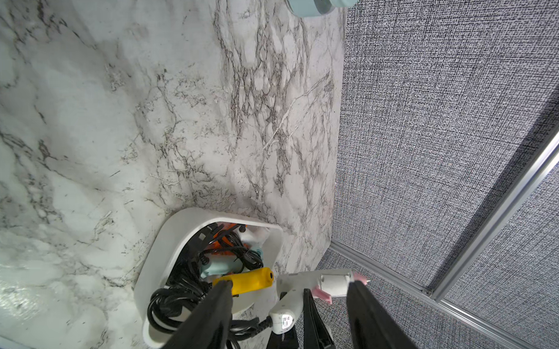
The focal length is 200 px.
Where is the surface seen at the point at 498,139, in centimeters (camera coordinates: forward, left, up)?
(45.9, -52.0, 7.9)

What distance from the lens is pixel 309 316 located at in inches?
10.49

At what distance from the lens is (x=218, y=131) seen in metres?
0.295

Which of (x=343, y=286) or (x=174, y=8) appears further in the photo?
(x=343, y=286)

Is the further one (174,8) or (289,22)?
(289,22)

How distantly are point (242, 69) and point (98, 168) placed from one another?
20.7 cm

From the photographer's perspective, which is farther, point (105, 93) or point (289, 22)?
point (289, 22)

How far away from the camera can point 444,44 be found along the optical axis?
438 millimetres

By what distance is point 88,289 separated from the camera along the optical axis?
22.6 centimetres

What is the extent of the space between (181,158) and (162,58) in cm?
10.6

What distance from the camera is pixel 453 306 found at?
0.756 meters

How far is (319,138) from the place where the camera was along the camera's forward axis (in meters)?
0.561

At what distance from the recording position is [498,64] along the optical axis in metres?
0.403

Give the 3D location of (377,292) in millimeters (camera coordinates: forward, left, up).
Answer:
(843, -422, -473)

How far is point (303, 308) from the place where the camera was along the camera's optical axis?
0.962ft

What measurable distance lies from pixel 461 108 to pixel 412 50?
0.584 ft

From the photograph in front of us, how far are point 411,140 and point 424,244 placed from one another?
1.294ft

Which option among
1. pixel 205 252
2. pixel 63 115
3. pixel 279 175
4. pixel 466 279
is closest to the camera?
pixel 63 115

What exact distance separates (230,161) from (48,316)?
246 mm

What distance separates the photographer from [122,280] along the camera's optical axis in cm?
25.1

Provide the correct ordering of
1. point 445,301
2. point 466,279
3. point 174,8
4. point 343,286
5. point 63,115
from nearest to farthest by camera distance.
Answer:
point 63,115 < point 174,8 < point 343,286 < point 466,279 < point 445,301

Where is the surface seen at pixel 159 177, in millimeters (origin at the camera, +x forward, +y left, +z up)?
(249, 145, -3)

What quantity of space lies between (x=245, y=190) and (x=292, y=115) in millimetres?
178
